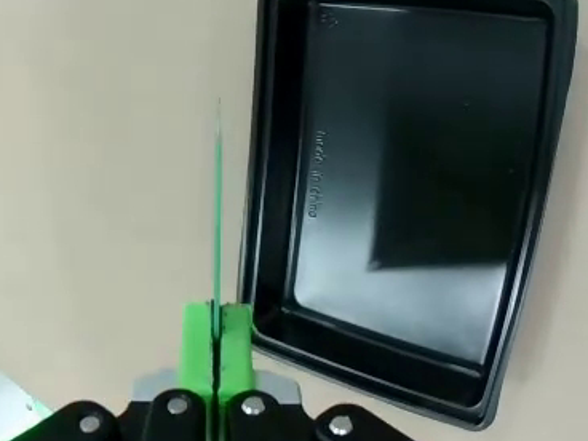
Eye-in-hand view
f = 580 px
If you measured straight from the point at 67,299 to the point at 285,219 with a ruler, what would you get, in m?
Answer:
0.215 m
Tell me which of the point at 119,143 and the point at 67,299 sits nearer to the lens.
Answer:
the point at 119,143
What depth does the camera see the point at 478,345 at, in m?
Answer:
0.265 m
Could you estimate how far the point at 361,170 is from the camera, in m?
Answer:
0.276 m
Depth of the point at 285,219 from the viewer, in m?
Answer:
0.293 m
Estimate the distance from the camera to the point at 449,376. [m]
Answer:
0.266 m
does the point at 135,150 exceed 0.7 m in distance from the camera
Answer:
no
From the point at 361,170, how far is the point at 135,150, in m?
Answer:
0.152 m
